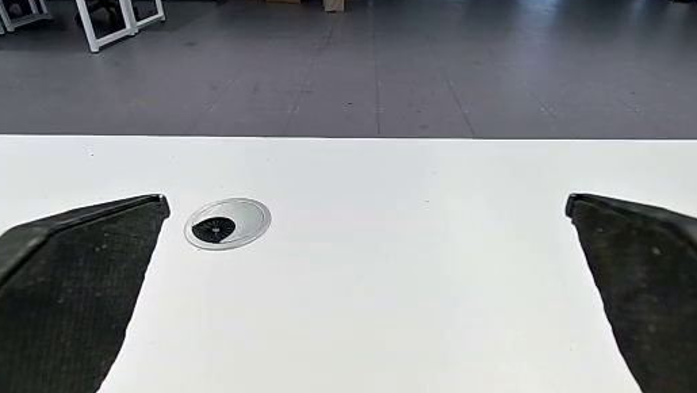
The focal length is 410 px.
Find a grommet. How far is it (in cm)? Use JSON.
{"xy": [228, 224], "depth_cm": 29.7}
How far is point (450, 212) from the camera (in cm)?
31.3
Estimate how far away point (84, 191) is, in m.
0.33
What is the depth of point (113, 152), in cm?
38.4
